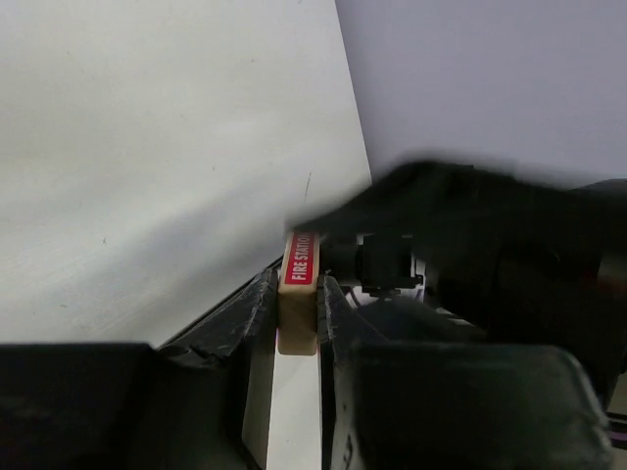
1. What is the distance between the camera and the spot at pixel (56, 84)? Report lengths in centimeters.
about 29.3 cm
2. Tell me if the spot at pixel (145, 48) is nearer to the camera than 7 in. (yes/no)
no
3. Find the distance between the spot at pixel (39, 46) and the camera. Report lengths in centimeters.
about 28.6 cm
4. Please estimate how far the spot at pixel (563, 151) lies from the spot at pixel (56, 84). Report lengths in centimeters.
about 70.0 cm
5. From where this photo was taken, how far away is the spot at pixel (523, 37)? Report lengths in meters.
about 0.597 m
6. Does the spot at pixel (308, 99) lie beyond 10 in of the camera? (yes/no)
yes
